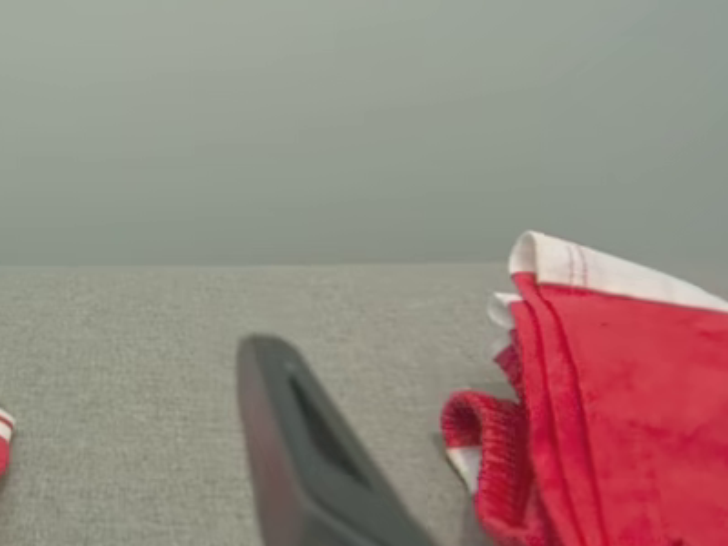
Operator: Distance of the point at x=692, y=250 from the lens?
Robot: Approximately 0.811m
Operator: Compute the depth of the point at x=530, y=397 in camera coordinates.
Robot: Approximately 0.283m
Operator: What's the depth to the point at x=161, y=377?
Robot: Approximately 0.338m
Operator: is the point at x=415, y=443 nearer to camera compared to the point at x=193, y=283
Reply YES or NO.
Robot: YES
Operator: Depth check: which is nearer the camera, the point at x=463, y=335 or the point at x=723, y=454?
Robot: The point at x=723, y=454
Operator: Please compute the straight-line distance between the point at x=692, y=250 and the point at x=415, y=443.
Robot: Approximately 0.542m
